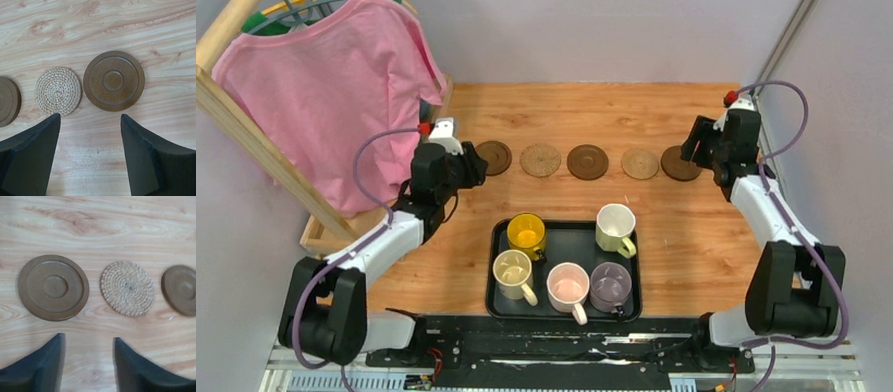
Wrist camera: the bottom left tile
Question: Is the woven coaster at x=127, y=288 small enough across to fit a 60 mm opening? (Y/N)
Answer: N

